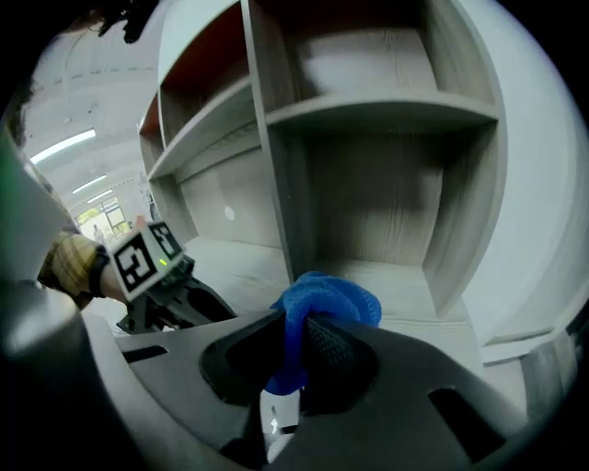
Input: Which of these is closer to the viewer: the cloth located at [324, 306] or the spot at [208, 186]?
Output: cloth located at [324, 306]
Input: Need to know the nearer one: the spot at [248, 242] or the spot at [385, 184].
Output: spot at [385, 184]
Input: Would you say the spot at [403, 282] or the spot at [250, 221] is farther from the camera?
Output: spot at [250, 221]
